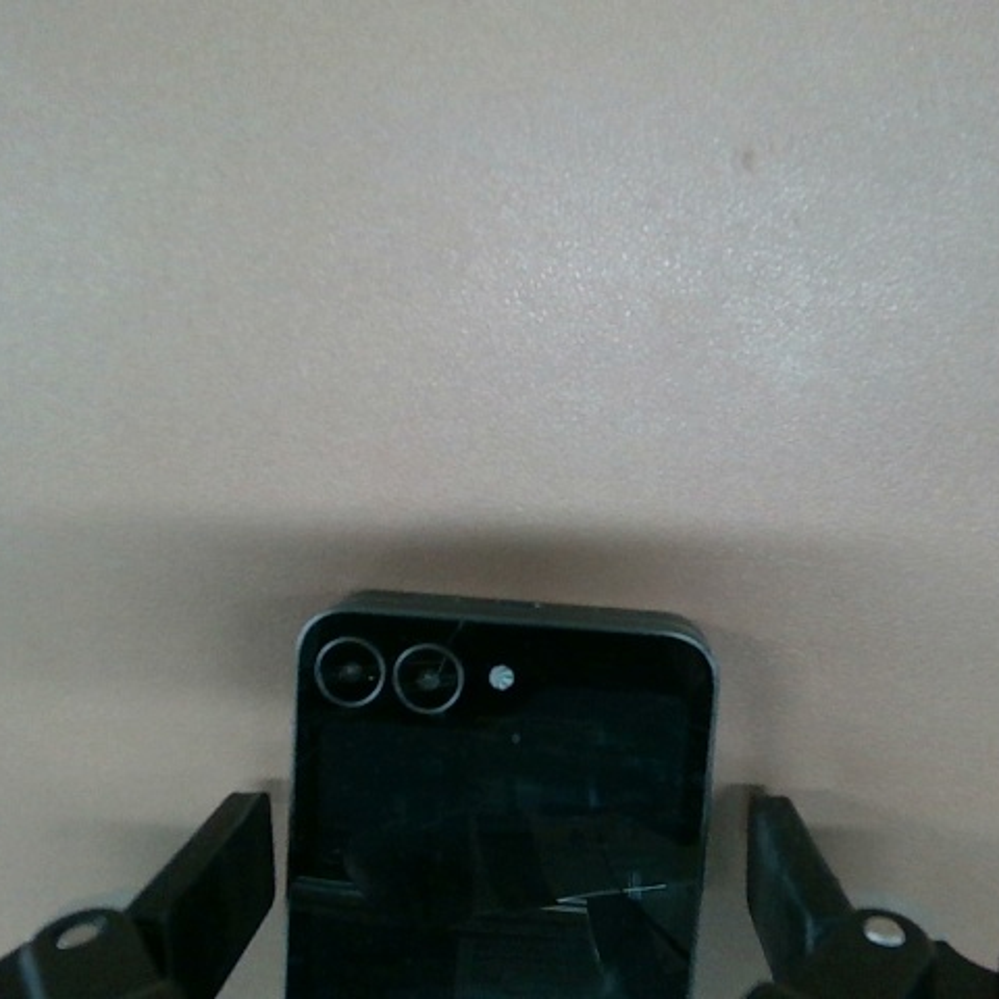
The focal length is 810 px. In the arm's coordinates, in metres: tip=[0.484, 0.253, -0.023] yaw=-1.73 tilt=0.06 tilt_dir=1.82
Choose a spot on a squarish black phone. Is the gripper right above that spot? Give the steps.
Squarish black phone: at (494, 804)
Going straight down, the gripper lands at: (511, 813)
Offset right in the picture ≈ 0.001 m
Offset up in the picture ≈ 0.015 m
Picture right, in the arm's axes = (cos(yaw), sin(yaw)) = (cos(-1.73), sin(-1.73)) = (-0.159, -0.987)
Picture up, in the arm's axes = (-sin(yaw), cos(yaw)) = (0.987, -0.159)
Move = offset right × picture right + offset up × picture up = 0.001 × (-0.159, -0.987) + 0.015 × (0.987, -0.159) = (0.015, -0.003) m
Target = tip + move = (0.484, 0.253) + (0.015, -0.003) = (0.499, 0.250) m
Distance to move = √(0.015² + (-0.003)²) = 0.015 m
Lined up (within 0.02 m)? 0.015 < 0.02, so yes
